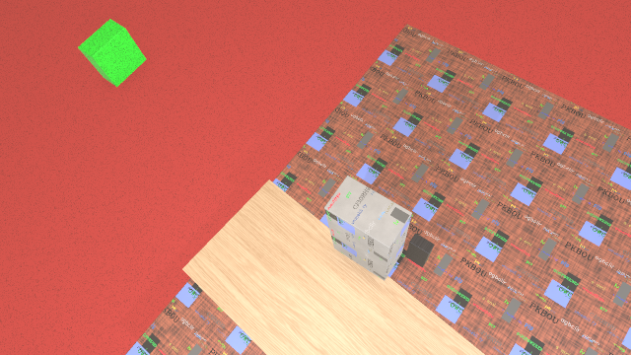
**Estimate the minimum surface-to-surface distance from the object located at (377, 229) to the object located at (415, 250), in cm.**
Approx. 1.0 centimetres.

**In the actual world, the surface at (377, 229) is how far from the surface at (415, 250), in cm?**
Approx. 19.3 centimetres.

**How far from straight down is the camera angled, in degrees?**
Approx. 26 deg.

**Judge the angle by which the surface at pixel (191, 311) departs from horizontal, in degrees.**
Approx. 0 deg.

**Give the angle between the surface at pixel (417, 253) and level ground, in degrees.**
Approx. 90 deg.

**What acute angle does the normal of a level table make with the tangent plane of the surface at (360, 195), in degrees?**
Approx. 90 deg.

